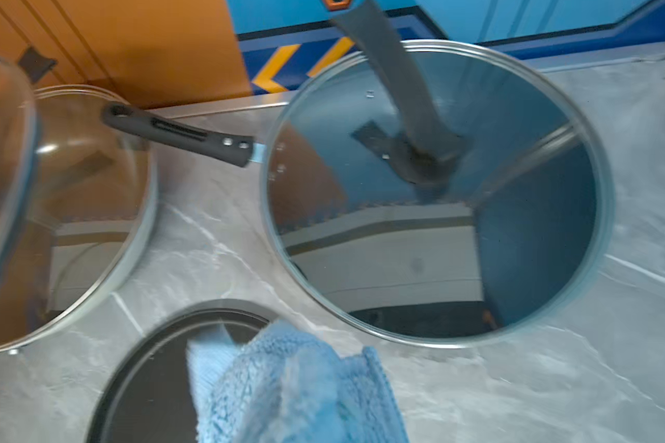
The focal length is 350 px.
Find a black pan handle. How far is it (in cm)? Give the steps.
Location: (178, 136)
Edge pixels: (101, 115), (253, 153)
Apparent span = √((253 − 101)² + (153 − 115)²) = 157 px
Physical span ≈ 16.7 cm
Depth = focal length × physical span ÷ apparent span = 350 × 16.7 ÷ 157 = 37.2 cm
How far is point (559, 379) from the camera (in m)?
0.324
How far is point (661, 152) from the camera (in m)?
0.391
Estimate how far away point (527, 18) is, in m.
0.446
